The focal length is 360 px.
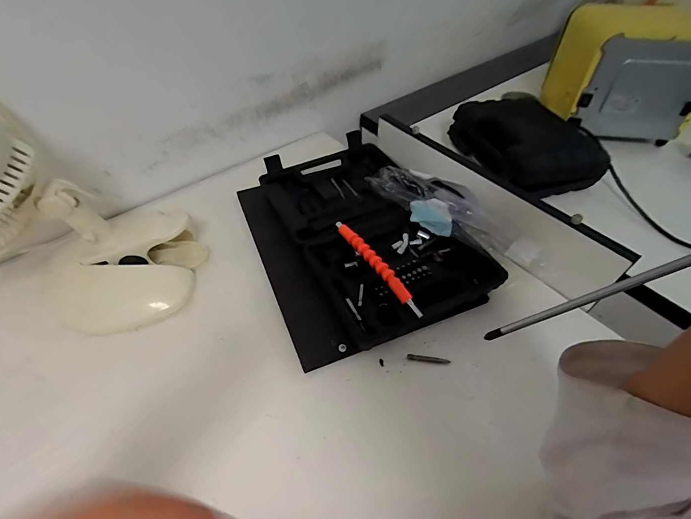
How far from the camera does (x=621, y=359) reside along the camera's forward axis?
0.890 ft

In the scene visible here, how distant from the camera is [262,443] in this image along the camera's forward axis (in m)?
0.361

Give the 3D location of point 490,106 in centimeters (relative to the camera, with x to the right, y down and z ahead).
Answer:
(24.7, -26.1, 64.2)

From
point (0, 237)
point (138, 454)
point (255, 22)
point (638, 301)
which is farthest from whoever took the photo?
point (255, 22)

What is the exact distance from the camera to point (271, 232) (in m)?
0.520

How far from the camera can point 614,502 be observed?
24.4 cm

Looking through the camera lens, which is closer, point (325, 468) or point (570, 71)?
point (325, 468)

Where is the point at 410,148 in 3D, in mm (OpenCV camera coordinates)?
(99, -169, 569)

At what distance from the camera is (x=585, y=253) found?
420 mm

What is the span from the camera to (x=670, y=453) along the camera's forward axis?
0.222 metres

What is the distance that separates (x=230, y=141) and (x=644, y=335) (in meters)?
0.686

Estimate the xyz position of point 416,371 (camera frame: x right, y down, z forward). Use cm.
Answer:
(7.8, 12.7, 40.5)

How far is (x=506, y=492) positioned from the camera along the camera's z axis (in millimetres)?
341

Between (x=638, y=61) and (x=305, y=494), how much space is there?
78.2 cm

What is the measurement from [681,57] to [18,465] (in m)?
1.006

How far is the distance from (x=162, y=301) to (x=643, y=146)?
83.7 cm

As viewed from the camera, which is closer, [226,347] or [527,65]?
[226,347]

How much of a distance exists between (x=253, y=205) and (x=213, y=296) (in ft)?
0.537

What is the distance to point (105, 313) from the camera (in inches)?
16.85

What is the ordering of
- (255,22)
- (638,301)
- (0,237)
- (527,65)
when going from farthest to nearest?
(527,65) > (255,22) > (638,301) > (0,237)

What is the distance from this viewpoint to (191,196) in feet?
2.050

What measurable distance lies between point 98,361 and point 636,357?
0.513 m

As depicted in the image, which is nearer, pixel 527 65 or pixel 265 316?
pixel 265 316
